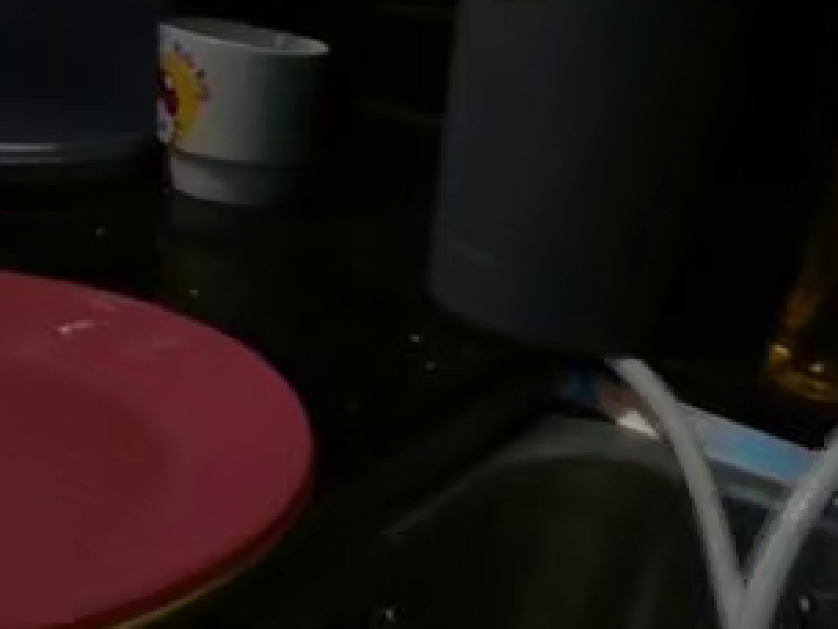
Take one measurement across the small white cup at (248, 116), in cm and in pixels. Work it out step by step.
Physical span ≈ 7.8 cm
Opposite edges: (158, 100), (313, 129)
Span in pixels = √((313 - 158)² + (129 - 100)²) = 158 px
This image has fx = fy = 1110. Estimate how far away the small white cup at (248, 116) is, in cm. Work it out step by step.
Depth = focal length × physical span / span in pixels = 1110 × 7.8 / 158 = 54.8 cm
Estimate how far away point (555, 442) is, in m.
0.475
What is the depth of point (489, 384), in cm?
46.7
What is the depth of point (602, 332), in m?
0.487
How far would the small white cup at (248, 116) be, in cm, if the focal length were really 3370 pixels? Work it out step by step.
Depth = focal length × physical span / span in pixels = 3370 × 7.8 / 158 = 166.4 cm
